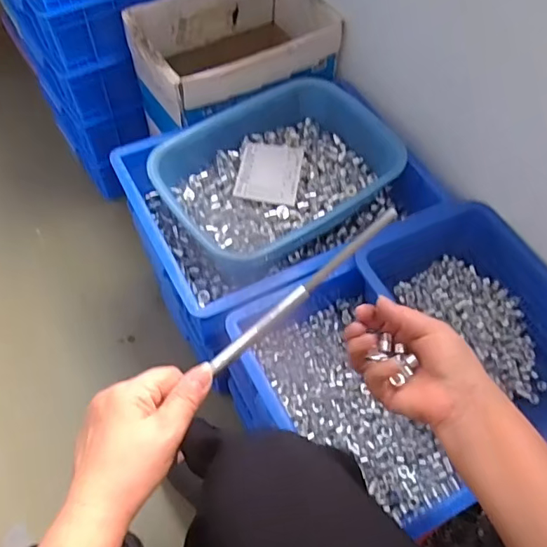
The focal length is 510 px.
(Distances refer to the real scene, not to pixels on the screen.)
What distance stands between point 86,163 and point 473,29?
76.4 cm

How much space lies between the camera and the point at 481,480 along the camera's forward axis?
0.39m

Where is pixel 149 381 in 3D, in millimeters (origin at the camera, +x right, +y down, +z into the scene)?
(-90, 78, 370)

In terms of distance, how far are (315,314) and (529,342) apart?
0.29 meters

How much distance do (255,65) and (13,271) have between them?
1.934 ft

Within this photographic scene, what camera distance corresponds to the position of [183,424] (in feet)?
1.17

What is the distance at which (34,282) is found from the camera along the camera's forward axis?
952 mm

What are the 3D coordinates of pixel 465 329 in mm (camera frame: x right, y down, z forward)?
(251, 74, 670)

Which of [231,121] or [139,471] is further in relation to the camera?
[231,121]

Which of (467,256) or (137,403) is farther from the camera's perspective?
(467,256)

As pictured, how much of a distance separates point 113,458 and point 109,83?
74.5 cm

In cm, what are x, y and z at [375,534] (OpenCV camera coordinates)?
(7.6, 19.6, 38.3)

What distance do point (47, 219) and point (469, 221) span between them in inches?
32.62

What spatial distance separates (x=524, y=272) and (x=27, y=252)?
0.86 metres

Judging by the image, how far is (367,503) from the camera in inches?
15.80

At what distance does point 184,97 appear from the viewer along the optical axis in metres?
0.75

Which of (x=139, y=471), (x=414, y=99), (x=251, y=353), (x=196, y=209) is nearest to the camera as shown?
(x=139, y=471)

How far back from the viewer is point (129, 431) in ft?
1.13

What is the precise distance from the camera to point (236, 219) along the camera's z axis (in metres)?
0.73

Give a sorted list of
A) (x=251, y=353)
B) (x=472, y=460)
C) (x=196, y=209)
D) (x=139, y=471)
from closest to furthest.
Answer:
(x=139, y=471)
(x=472, y=460)
(x=251, y=353)
(x=196, y=209)

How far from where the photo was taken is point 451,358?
417 mm

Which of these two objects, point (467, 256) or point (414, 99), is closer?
point (467, 256)

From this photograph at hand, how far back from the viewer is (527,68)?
621mm
